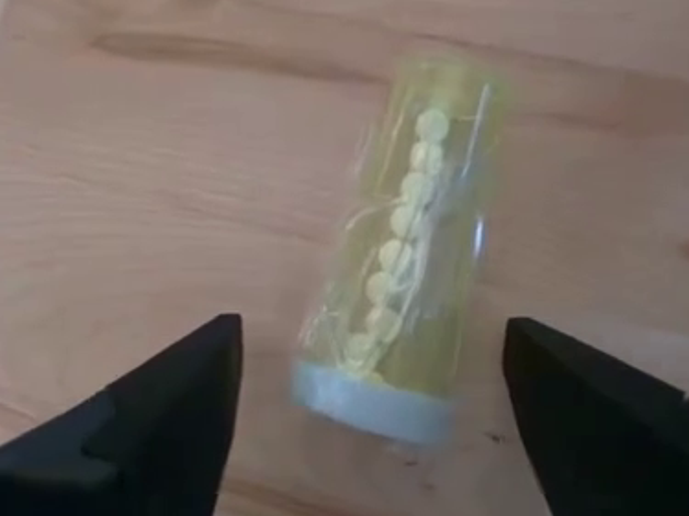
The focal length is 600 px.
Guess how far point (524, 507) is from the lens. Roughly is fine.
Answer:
It's roughly 11 centimetres from the lens.
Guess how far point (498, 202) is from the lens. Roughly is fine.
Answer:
It's roughly 12 centimetres from the lens.
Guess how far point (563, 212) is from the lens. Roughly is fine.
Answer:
It's roughly 12 centimetres from the lens.
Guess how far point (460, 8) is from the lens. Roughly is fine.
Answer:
It's roughly 12 centimetres from the lens.
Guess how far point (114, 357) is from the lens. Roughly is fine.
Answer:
It's roughly 12 centimetres from the lens.
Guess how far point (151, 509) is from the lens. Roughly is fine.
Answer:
It's roughly 6 centimetres from the lens.
